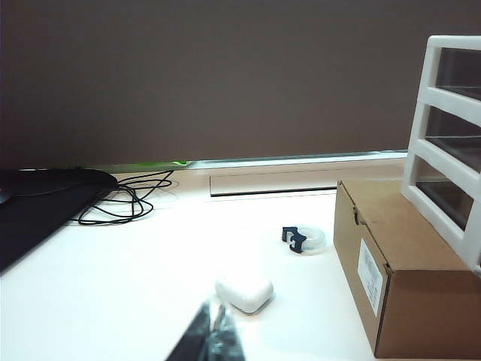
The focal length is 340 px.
Hey, how wide's the small white case in meters? Answer: 0.035
Along whichever side is longest, how long is the small white case in meters? Answer: 0.050
Estimate depth: the small white case. I need it in meters. Answer: 0.331
